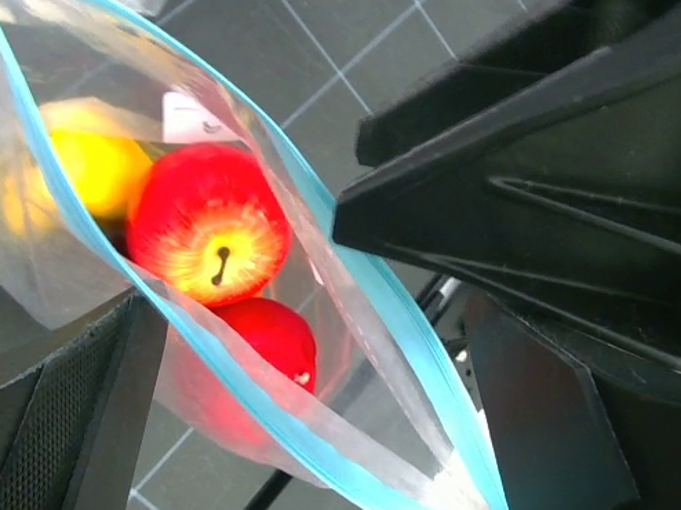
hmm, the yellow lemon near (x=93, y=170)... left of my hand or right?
Left
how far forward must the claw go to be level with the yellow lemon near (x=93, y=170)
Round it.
Roughly 0.13 metres
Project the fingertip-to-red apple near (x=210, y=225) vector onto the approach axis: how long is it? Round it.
Roughly 0.07 metres
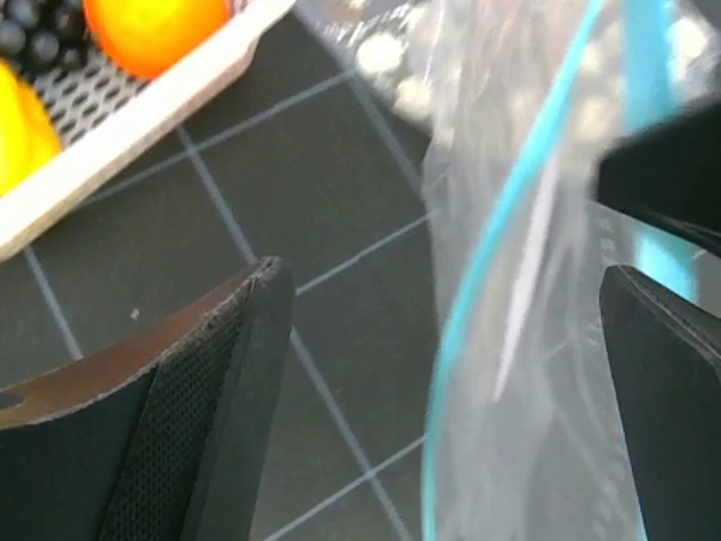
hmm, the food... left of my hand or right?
Left
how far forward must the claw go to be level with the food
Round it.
Roughly 0.22 metres
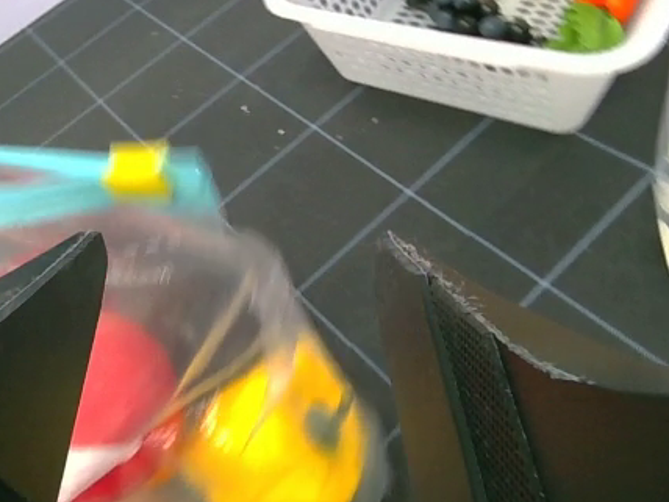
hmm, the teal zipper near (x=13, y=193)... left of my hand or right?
Left
